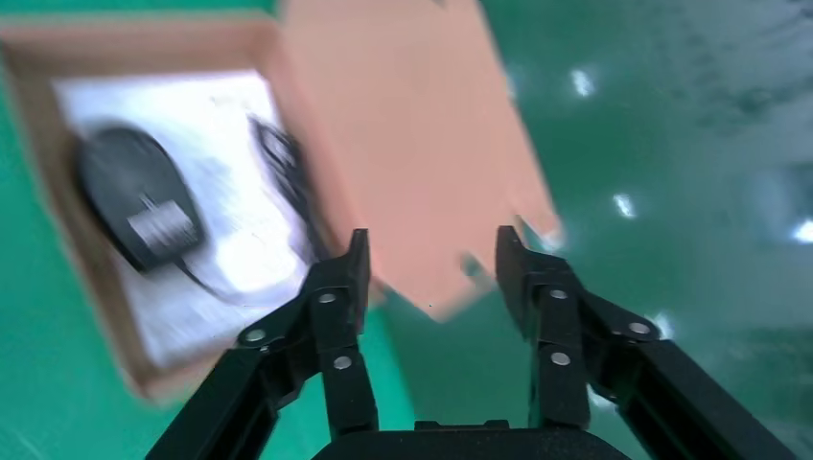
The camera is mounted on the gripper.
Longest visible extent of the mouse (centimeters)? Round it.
around 10 cm
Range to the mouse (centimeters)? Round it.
around 29 cm
